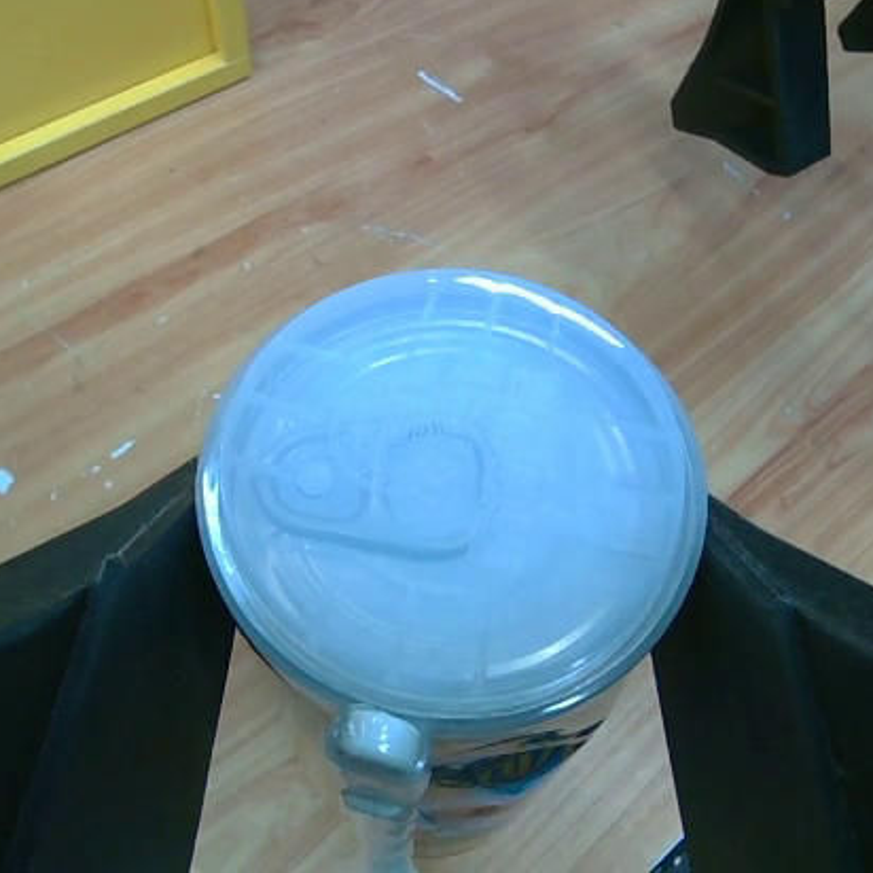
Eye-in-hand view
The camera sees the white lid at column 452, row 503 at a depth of 103 mm.
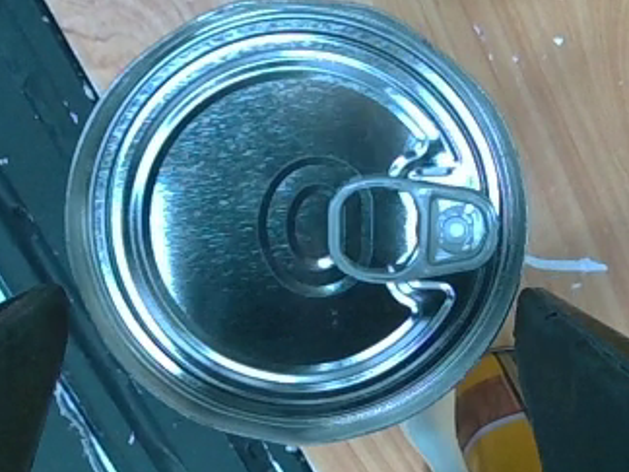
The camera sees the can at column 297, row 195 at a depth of 142 mm.
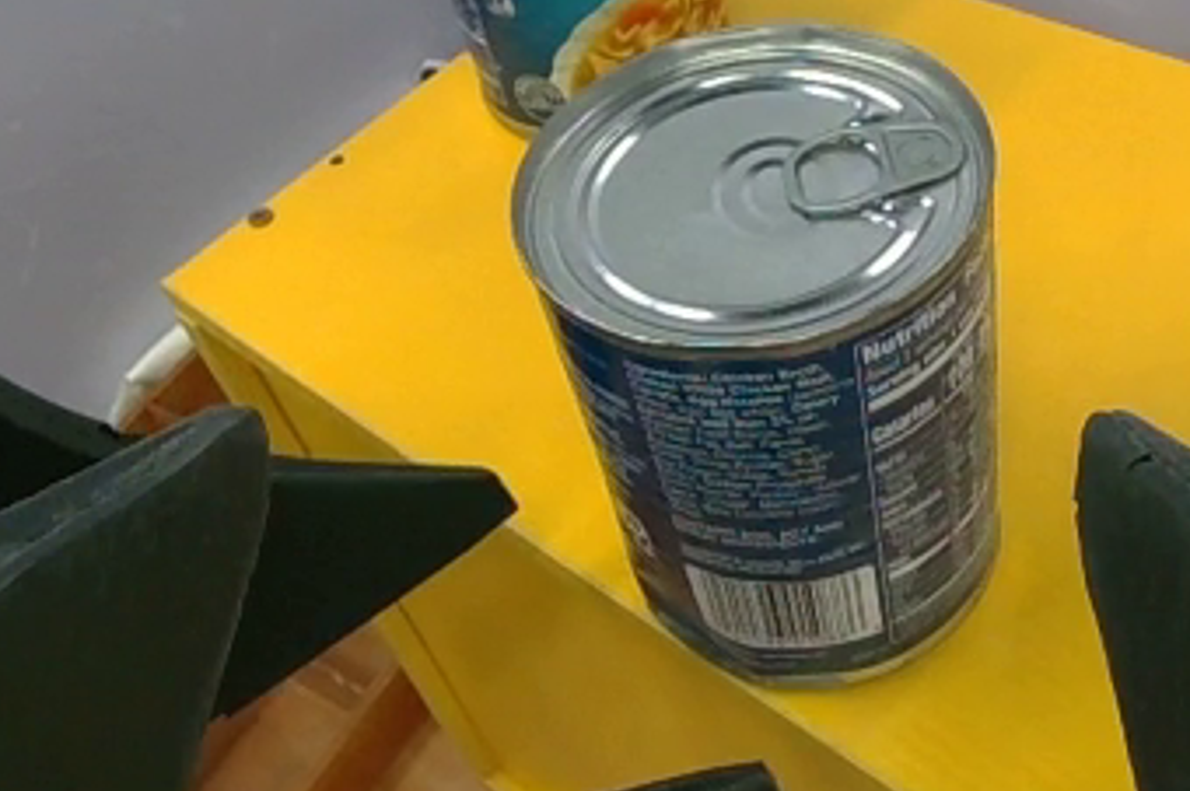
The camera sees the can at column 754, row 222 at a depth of 239 mm.
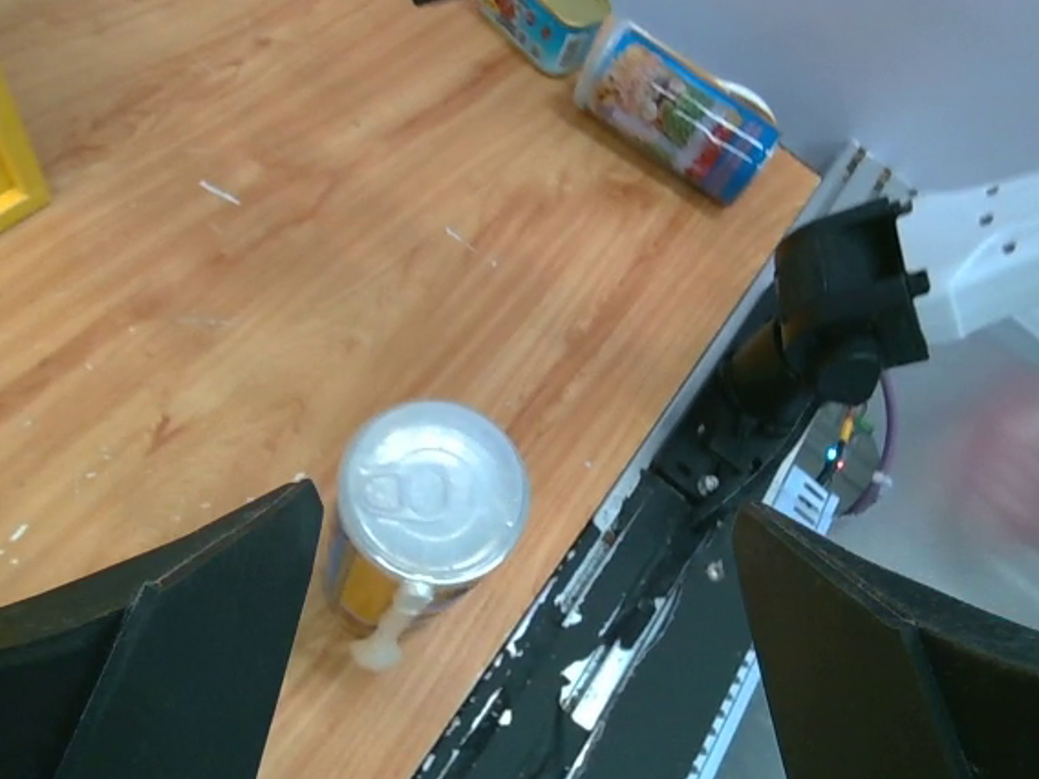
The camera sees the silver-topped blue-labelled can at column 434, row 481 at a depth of 243 mm.
